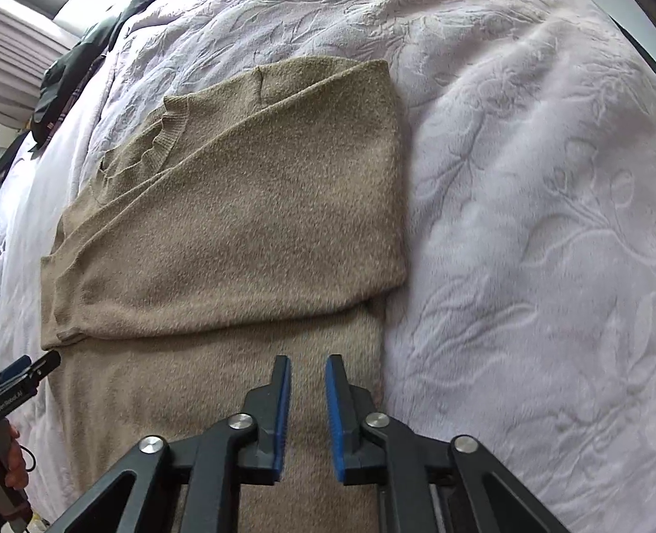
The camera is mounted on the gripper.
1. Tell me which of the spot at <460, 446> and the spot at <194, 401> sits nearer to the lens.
the spot at <460, 446>
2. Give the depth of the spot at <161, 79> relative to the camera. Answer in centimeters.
22.8 cm
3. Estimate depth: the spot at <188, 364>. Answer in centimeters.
15.1 cm
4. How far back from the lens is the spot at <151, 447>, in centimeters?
5.5 cm
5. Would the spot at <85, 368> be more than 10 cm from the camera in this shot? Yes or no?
yes
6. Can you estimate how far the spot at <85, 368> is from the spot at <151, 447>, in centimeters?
23.6 cm
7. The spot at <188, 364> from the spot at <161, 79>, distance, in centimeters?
29.1 cm
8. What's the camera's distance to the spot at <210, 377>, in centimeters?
14.2 cm
